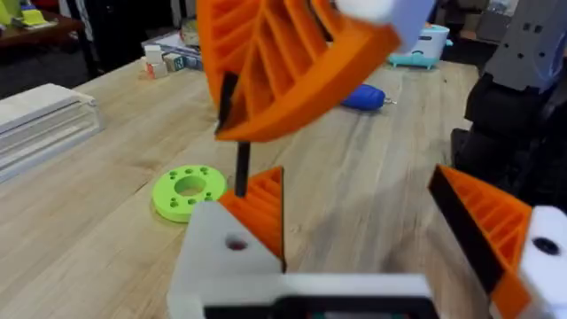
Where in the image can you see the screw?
(241,168)

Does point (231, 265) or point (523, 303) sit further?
point (523, 303)

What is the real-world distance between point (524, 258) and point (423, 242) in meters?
0.242

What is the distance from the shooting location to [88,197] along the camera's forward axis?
0.396m

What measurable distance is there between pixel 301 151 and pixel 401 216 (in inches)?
6.83

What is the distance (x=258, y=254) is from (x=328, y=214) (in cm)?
29.7

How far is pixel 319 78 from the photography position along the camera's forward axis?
0.102 m

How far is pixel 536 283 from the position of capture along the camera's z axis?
0.123 m

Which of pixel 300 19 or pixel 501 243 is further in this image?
pixel 501 243

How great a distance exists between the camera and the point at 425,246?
0.360 metres

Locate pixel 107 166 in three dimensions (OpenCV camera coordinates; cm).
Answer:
(-23.9, 0.5, 44.5)

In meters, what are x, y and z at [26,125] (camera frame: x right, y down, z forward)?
(-0.350, -0.051, 0.443)

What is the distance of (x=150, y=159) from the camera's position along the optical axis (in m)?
0.460

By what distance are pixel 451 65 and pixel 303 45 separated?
2.836 feet

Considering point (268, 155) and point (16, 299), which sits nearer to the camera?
point (16, 299)

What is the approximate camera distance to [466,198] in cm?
14.5

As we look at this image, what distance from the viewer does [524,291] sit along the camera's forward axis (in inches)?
4.96

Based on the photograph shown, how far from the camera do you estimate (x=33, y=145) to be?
0.452 metres
